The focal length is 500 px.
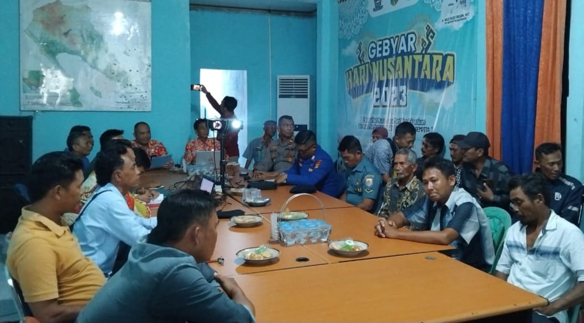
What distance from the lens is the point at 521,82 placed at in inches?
154

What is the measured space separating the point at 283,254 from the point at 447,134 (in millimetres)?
2804

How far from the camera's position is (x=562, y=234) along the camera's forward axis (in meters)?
2.27

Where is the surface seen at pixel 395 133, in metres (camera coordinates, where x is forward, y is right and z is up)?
(5.20, 1.07, 0.29)

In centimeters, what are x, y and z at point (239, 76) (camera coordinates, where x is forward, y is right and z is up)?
(767, -81, 130)

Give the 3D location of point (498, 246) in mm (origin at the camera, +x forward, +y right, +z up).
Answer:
(2773, 1148, -471)

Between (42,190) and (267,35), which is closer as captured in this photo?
(42,190)

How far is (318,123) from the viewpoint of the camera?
24.1ft

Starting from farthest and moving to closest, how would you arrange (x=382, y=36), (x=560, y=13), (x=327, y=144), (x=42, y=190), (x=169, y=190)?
1. (x=327, y=144)
2. (x=382, y=36)
3. (x=169, y=190)
4. (x=560, y=13)
5. (x=42, y=190)

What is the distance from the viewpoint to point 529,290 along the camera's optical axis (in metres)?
2.33

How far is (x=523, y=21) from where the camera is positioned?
3852mm

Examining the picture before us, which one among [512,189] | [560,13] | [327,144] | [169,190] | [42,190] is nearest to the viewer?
[42,190]

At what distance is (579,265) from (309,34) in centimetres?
639

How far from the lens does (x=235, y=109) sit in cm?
766

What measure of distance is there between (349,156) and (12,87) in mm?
4179

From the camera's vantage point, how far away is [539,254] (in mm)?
2334

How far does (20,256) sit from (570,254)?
225cm

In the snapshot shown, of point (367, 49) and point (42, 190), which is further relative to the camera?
point (367, 49)

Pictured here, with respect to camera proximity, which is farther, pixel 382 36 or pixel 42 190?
pixel 382 36

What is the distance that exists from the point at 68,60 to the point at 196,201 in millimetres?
5167

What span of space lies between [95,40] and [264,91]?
263 centimetres

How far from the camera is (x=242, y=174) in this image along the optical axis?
5180mm

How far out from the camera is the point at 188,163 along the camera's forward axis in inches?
220
